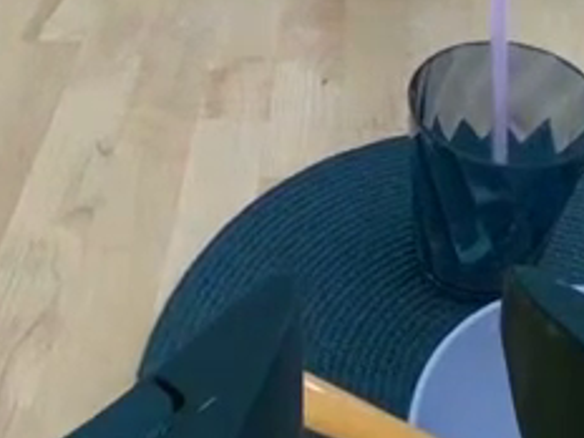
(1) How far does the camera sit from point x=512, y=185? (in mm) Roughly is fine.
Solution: ~343 millimeters.
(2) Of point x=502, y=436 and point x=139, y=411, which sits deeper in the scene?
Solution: Point x=502, y=436.
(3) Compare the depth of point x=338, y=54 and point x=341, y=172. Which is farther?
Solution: Point x=338, y=54.
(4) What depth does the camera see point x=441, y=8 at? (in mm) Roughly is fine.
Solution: ~604 millimeters.
